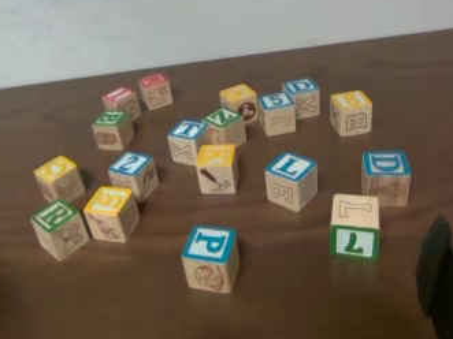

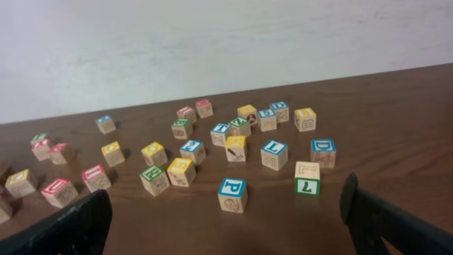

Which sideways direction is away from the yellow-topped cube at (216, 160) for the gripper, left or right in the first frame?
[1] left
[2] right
[1]
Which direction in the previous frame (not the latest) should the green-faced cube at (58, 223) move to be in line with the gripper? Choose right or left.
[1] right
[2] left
[1]
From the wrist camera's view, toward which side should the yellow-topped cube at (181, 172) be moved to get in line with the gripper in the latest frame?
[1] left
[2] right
[2]
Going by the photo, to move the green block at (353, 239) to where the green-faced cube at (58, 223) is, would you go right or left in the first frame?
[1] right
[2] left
[2]
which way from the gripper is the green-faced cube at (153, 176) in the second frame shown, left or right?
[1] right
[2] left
[2]
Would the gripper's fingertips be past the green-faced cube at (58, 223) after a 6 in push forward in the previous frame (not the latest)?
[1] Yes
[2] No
[2]
